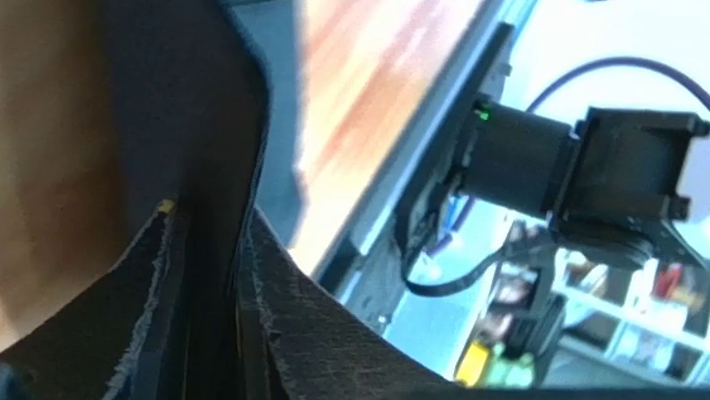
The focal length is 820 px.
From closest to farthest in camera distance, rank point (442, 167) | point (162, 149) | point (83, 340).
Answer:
point (83, 340)
point (162, 149)
point (442, 167)

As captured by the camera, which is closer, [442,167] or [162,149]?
[162,149]

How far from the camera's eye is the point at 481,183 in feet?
1.745

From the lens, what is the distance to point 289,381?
0.072 metres

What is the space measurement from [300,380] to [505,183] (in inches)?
18.17

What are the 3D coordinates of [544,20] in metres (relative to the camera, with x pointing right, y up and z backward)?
(0.165, 0.161, -0.754)

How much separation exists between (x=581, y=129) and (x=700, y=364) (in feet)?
14.725

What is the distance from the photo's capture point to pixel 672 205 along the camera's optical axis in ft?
1.525

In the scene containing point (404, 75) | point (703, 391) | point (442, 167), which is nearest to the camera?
point (703, 391)

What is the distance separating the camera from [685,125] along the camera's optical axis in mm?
480

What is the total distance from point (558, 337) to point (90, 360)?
15.233 ft

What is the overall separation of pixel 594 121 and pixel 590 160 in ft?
0.092

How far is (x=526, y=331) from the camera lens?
452.0 cm

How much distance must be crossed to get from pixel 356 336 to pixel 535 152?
443mm

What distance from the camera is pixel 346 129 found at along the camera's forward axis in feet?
1.131

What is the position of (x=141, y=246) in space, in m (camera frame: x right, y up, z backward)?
(-0.030, -0.007, -0.114)

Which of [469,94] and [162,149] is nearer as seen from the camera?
[162,149]

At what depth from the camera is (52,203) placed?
0.547 feet

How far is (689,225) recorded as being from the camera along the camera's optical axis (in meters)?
0.458

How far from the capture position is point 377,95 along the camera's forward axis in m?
0.373

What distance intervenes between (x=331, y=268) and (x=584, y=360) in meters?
4.537

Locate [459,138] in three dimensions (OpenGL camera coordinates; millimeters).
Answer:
(62, 39, -522)
